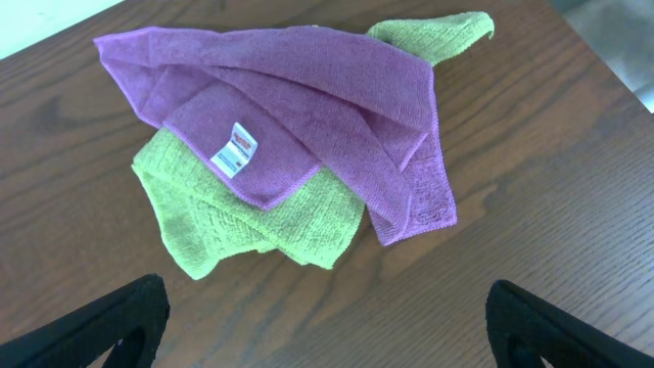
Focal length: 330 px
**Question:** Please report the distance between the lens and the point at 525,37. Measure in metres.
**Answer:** 0.302 m

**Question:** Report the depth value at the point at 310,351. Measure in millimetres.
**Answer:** 247 mm

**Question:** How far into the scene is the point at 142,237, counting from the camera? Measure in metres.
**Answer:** 0.269 m

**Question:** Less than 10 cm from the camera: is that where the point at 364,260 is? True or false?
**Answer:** false

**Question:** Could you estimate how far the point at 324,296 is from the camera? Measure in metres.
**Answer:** 0.255 m

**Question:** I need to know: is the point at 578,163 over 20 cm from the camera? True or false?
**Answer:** true

